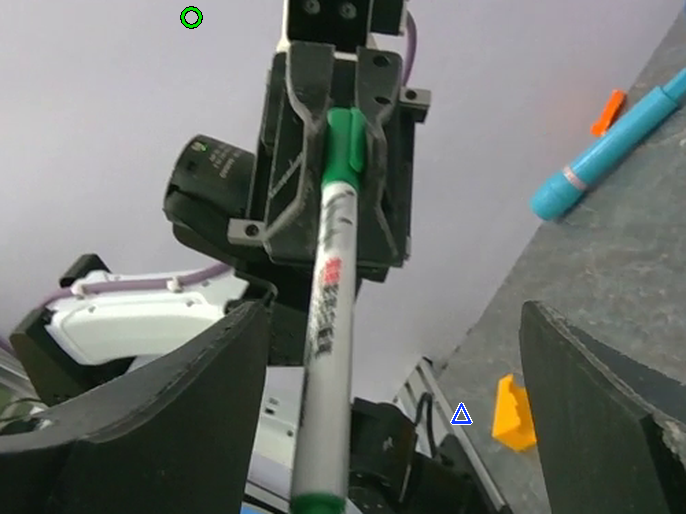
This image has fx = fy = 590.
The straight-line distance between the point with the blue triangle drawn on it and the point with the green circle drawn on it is 58 cm.
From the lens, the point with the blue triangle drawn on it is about 68 cm away.
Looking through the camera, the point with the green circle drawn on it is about 74 cm away.
